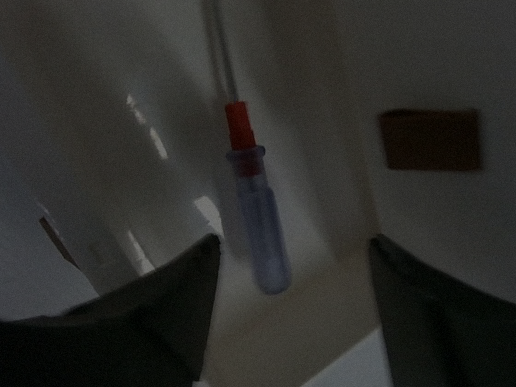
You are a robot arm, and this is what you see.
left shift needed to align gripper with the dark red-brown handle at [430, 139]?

no

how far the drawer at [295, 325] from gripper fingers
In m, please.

Approximately 0.146 m.

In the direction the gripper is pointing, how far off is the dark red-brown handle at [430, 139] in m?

Still 0.010 m.

